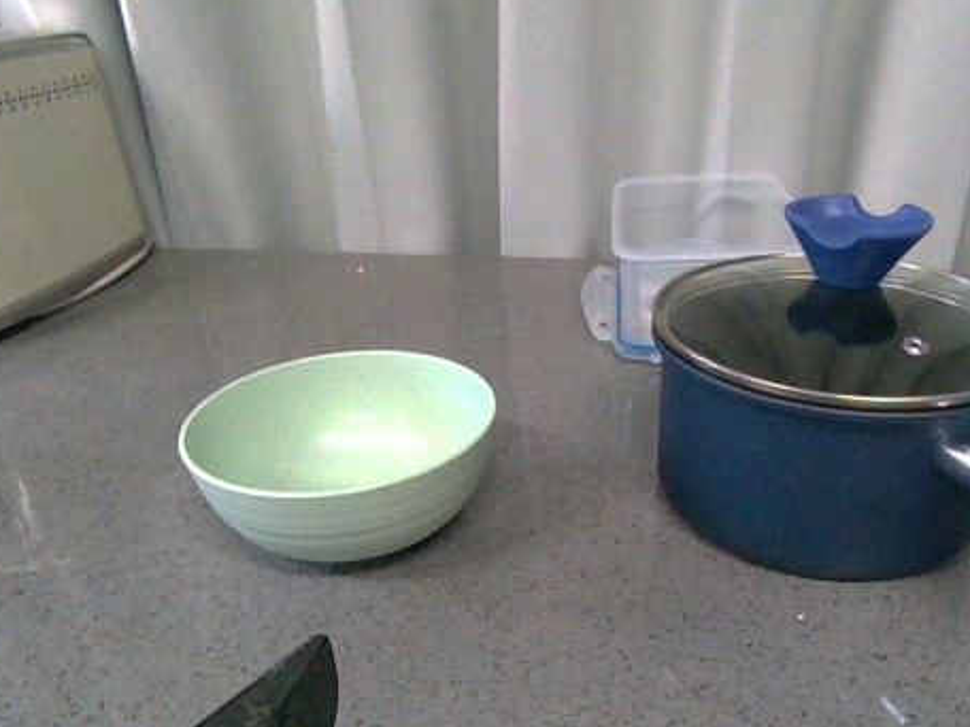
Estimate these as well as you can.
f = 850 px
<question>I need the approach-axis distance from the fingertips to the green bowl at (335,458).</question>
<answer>Approx. 29.3 cm.</answer>
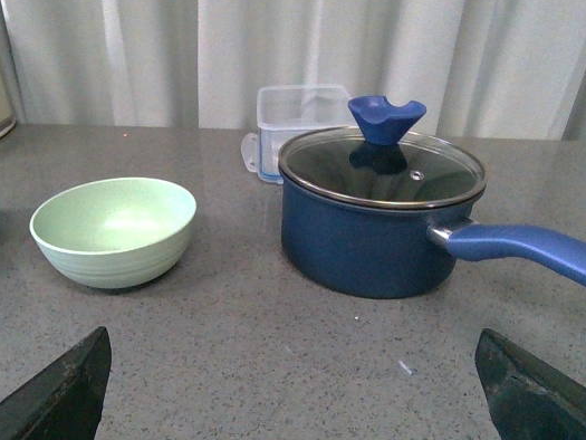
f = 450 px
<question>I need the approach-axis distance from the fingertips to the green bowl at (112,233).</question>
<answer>Approx. 29.3 cm.</answer>
